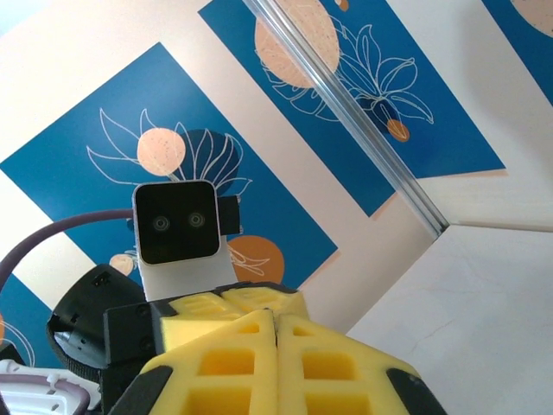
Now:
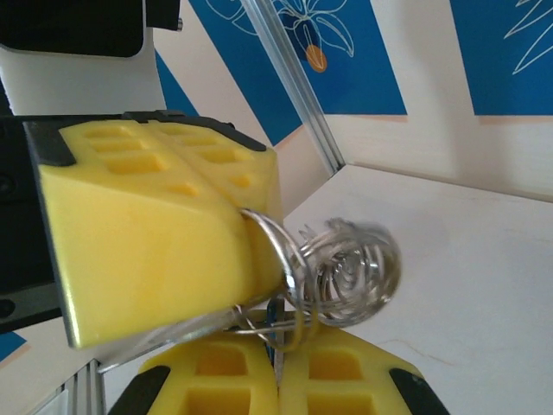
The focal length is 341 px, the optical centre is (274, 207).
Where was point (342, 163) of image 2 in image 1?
[446, 224]
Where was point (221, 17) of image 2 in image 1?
[305, 113]
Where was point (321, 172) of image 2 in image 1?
[424, 235]
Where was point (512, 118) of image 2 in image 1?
out of view
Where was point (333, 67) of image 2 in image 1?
[415, 135]
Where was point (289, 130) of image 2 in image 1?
[382, 199]
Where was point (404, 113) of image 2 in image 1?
[502, 167]
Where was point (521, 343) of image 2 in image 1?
out of view
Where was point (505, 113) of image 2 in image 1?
out of view
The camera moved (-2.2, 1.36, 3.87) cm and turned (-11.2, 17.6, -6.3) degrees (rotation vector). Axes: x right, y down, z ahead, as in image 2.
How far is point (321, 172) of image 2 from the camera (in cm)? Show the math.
Match in image 1: (424, 235)
Lens distortion: small
Corrected for the turn = (424, 235) rotated by (11.2, -17.6, 6.3) degrees = (311, 178)
Shift in x = 311 - 321 = -10 px
Pixels from centre = 311 - 274 = 37 px
Depth = (focal length × move right - pixels from centre × move ahead) / shift = (341 × (-2.2) - 37 × 3.87) / (-10) = (-750.2 - 143.19) / (-10) = -893.39 / (-10) = 89.3 cm
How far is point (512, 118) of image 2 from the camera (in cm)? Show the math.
Match in image 1: out of view, so can't triangulate
Depth by eye ≈ 45.7 cm
